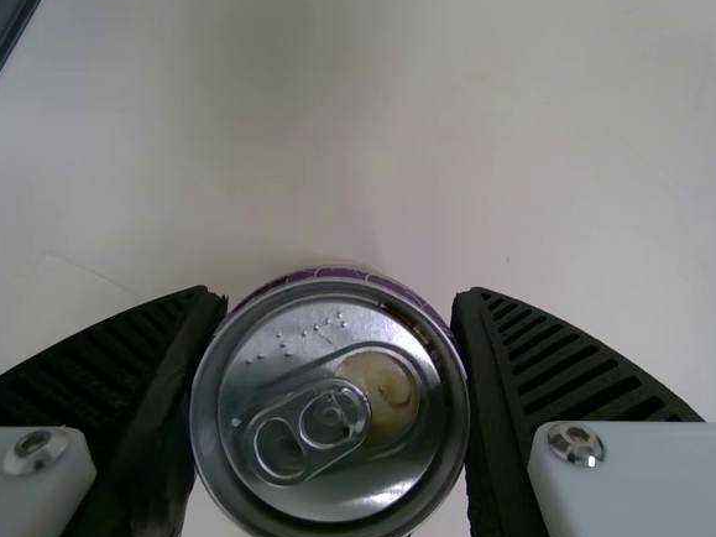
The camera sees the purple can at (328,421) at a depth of 99mm.
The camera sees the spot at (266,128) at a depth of 259mm.
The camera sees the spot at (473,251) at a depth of 253mm.
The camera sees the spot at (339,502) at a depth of 100mm.
